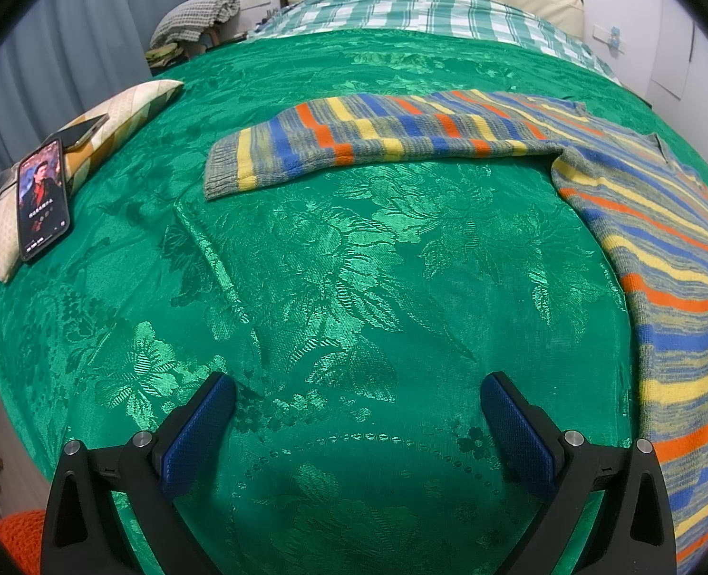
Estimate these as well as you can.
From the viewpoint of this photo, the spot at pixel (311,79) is 27 centimeters away.
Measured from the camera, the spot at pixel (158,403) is 9 centimeters away.
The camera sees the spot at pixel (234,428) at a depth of 8 centimeters.
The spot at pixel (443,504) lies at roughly 7 centimeters from the camera.
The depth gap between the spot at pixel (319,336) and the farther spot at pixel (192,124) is 14 centimeters.
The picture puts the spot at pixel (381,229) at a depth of 13 centimeters.
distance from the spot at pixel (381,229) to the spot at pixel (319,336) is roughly 6 centimeters
